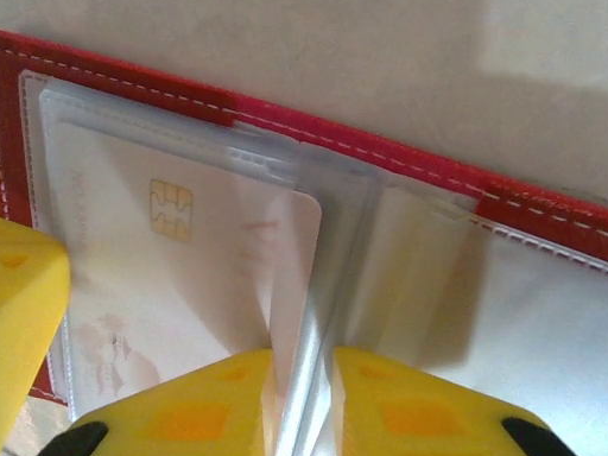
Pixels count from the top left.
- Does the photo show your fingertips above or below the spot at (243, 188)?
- The fingertips appear below the spot at (243, 188) in the photo.
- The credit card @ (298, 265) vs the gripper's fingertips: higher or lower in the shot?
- The credit card @ (298, 265) is higher in the shot.
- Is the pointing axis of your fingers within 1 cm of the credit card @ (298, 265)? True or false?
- False.
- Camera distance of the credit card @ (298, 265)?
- It's 8.3 cm away.
